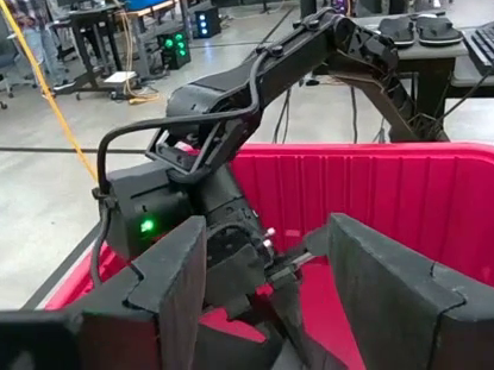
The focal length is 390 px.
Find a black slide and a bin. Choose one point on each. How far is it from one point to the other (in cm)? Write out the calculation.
Black slide: pixel (438, 35), depth ≈ 108.3 cm
Bin: pixel (455, 198), depth ≈ 48.8 cm
Offset across the image ≈ 50.5 cm
Depth offset = 108.3 - 48.8 = 59.5 cm
Total distance = √(offset across the image² + depth offset²) = √(50.5² + 59.5²) = 78.0 cm
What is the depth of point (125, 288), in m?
0.064
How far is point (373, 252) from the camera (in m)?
0.078
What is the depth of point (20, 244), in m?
2.238
